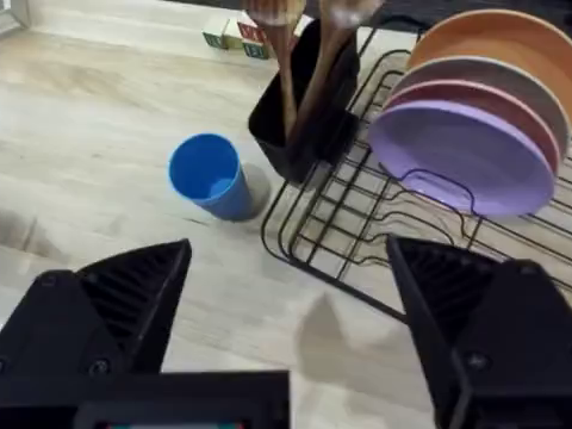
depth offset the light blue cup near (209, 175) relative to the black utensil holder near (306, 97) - 3.7 inches
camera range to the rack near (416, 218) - 19.7 inches
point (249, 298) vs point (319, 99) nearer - Point (319, 99)
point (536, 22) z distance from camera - 14.9 inches
